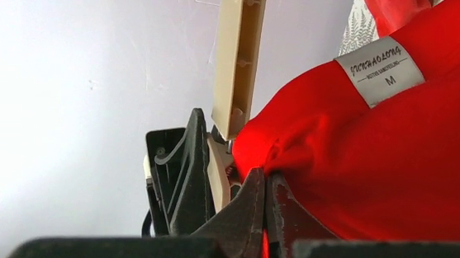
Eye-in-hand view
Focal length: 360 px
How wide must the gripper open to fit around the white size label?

0.032 m

